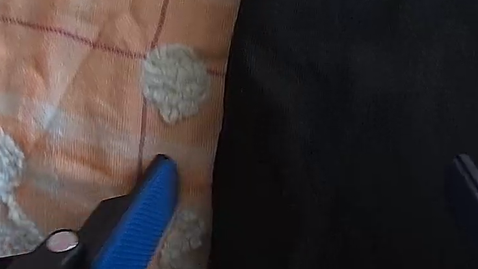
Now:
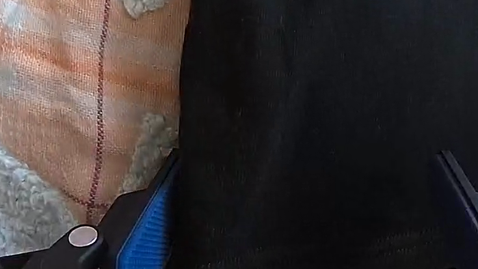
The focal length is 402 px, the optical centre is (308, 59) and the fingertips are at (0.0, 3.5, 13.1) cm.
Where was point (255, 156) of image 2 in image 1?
[283, 253]
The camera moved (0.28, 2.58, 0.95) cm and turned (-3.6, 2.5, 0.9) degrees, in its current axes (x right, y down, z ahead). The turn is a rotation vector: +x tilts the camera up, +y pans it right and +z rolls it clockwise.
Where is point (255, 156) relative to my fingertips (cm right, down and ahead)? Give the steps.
Same point in image 1: (283, 253)
Lens distortion: too large to triangulate
Depth: about 10.1 cm
Right of the camera = (x - centre x) * depth / focal length = (255 - 308) * 10.1 / 402 = -1.3 cm
Down from the camera = (y - centre y) * depth / focal length = (156 - 59) * 10.1 / 402 = 2.4 cm
From the fingertips = (right, down, depth) - fingertips = (-1.3, 2.4, 10.1) - (0.0, 3.5, 13.1) = (-1.3, -1.1, -3.0) cm
Between the fingers? maybe
